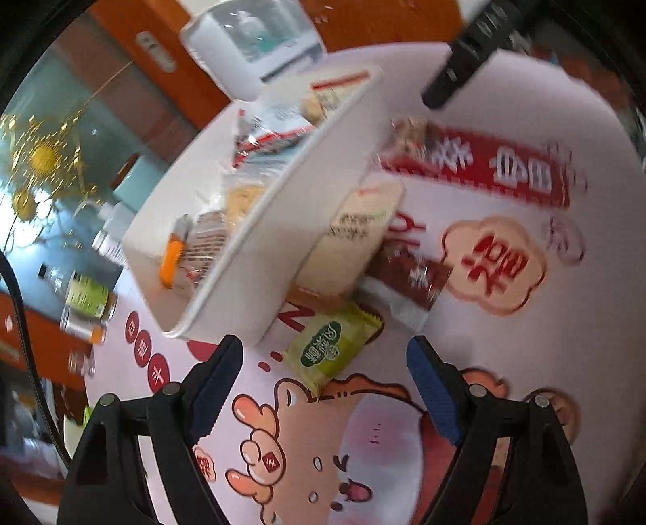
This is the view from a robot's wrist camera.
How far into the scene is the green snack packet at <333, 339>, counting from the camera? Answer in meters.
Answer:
0.166
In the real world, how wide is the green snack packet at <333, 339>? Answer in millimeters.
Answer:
40
